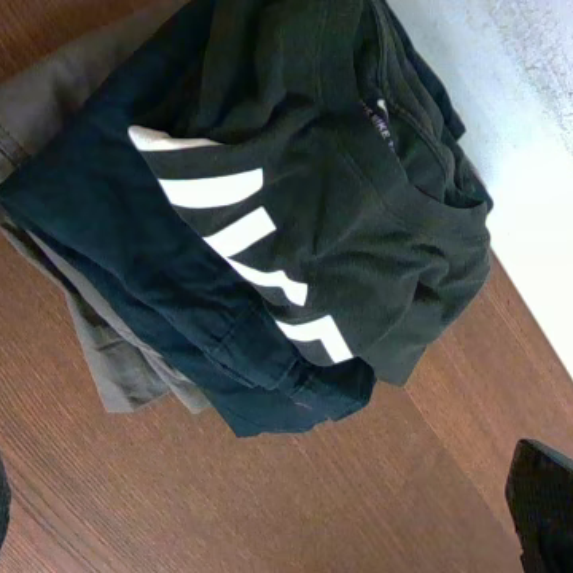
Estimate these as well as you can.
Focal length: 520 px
Query: What is the separation between the fingertips and the navy garment located at (81, 196)? Report lengths in millimeters. Roughly is fine. Tell me briefly.
Result: I estimate 224 mm.
